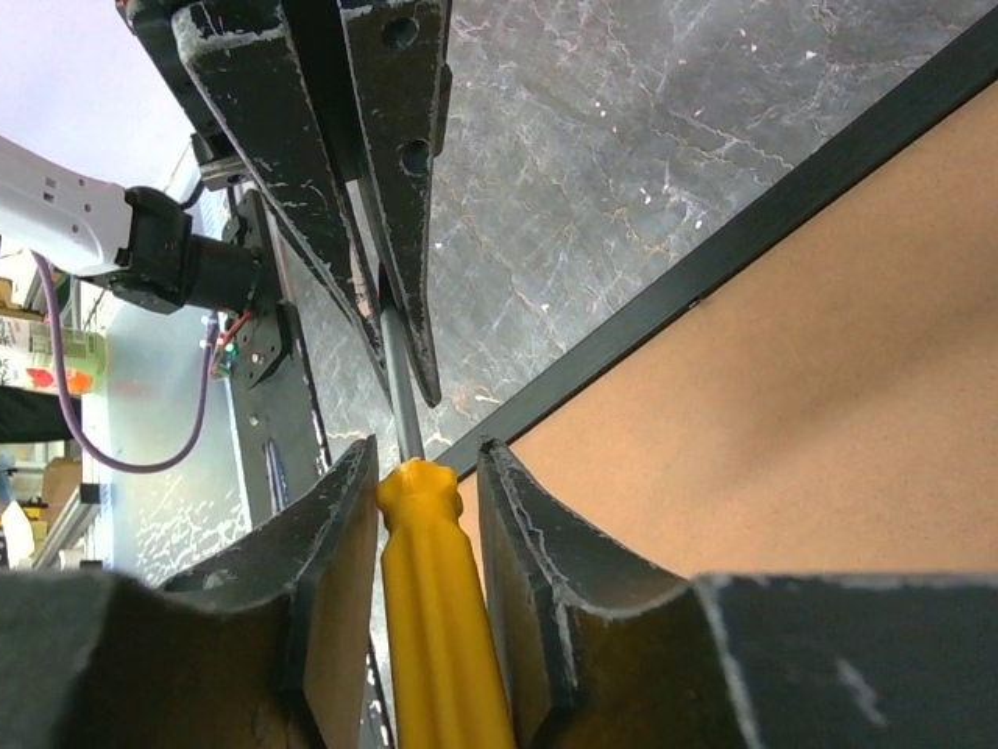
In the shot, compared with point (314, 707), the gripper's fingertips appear higher.
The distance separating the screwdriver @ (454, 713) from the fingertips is 6.1 cm.
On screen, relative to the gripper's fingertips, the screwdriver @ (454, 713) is lower.
